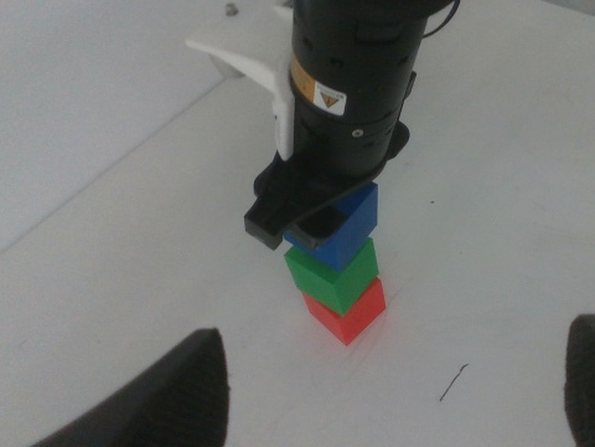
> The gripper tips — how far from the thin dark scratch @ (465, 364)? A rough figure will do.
37 centimeters.
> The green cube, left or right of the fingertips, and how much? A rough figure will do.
4 centimeters to the left.
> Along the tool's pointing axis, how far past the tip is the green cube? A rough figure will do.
27 centimeters.
